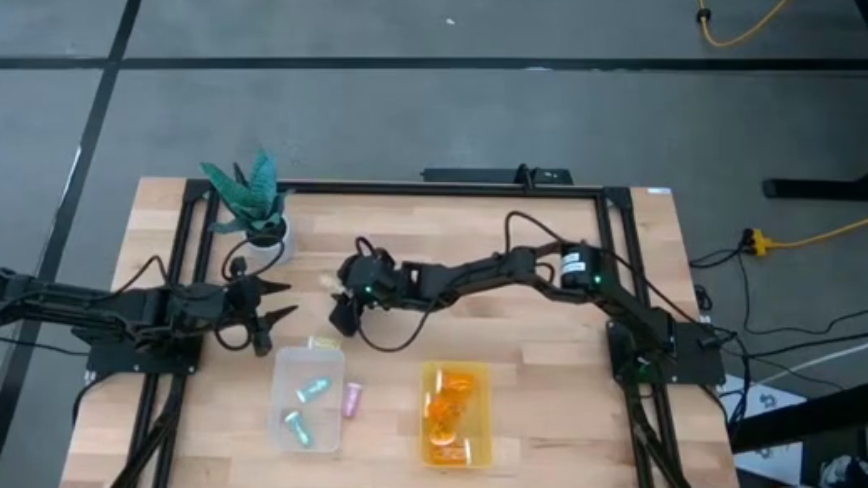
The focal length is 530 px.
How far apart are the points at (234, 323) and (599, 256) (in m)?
0.608
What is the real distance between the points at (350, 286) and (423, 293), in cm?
14.3
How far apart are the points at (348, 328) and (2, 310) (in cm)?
54.2
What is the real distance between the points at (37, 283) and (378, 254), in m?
0.566
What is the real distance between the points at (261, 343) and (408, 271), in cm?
28.0
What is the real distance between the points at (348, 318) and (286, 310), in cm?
11.4
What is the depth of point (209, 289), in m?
0.838
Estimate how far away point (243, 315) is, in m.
0.911
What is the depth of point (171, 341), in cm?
93.5
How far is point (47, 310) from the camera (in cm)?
81.8
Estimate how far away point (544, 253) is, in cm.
80.4
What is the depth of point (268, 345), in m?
0.911
